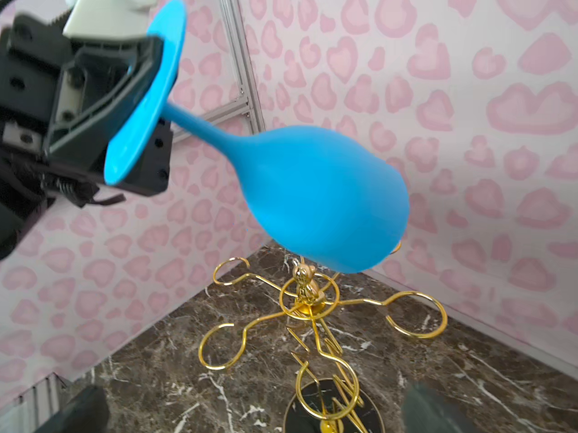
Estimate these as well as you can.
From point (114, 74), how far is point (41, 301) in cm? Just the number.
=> 71.6
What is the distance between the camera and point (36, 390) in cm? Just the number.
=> 63.4
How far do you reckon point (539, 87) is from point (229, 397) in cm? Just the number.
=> 65.8
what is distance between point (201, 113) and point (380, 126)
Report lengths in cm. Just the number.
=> 43.7
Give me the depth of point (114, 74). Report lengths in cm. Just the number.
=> 14.8
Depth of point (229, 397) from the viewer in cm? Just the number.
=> 56.3
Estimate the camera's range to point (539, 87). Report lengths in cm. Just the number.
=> 43.6
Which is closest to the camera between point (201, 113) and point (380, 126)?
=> point (380, 126)
